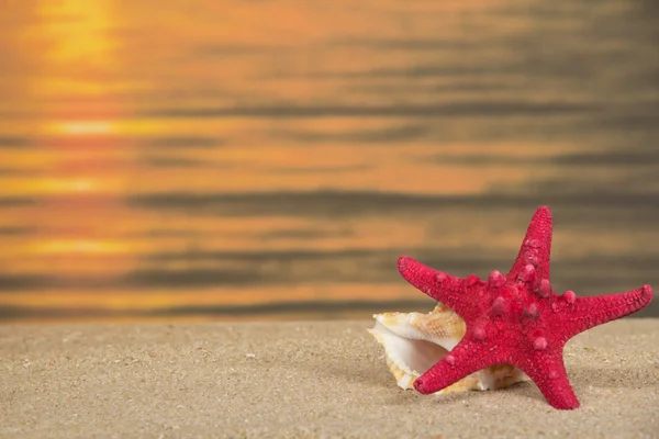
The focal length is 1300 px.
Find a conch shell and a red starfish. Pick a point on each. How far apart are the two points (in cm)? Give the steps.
Conch shell: pixel (429, 347), depth ≈ 52.9 cm
Red starfish: pixel (517, 316), depth ≈ 49.5 cm
Gap across the image ≈ 3.4 cm
Depth gap = 52.9 - 49.5 = 3.4 cm
Distance = sqrt(gap across the image^2 + depth gap^2) = sqrt(3.4^2 + 3.4^2) = 4.8 cm
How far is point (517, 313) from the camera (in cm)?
49.5
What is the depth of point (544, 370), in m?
0.491
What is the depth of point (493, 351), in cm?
49.2
